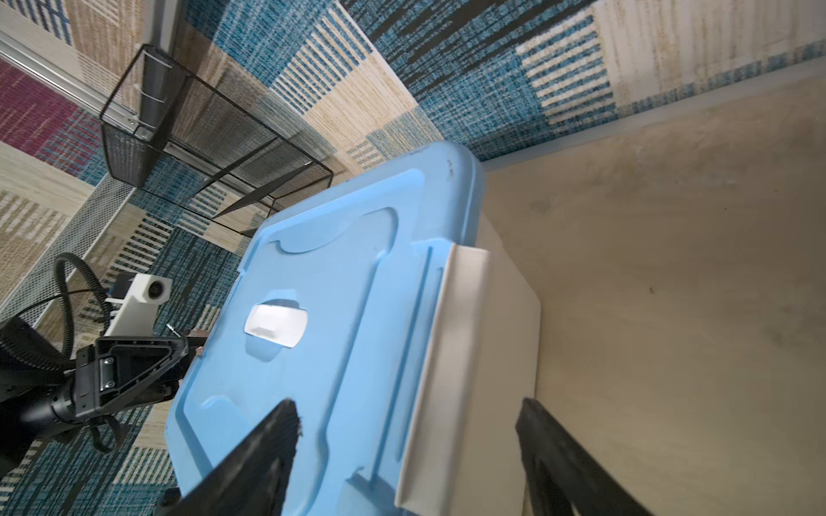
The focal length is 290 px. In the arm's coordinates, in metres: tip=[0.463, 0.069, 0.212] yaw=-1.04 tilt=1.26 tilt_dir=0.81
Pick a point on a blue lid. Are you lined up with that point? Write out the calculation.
Blue lid: pixel (348, 256)
Spot straight below the gripper: (442, 430)
Gap right in the picture ≈ -0.059 m
Gap up in the picture ≈ 0.102 m
Picture right, in the arm's axes = (cos(yaw), sin(yaw)) = (cos(-1.04), sin(-1.04)) = (0.506, -0.862)
Picture up, in the arm's axes = (-sin(yaw), cos(yaw)) = (0.862, 0.506)
Move = gap right × picture right + gap up × picture up = -0.059 × (0.506, -0.862) + 0.102 × (0.862, 0.506) = (0.058, 0.102) m
Target = tip + move = (0.463, 0.069) + (0.058, 0.102) = (0.521, 0.171) m
Distance to move = √(0.058² + 0.102²) = 0.117 m
Lined up (within 0.02 m)? 0.117 ≥ 0.02, so no
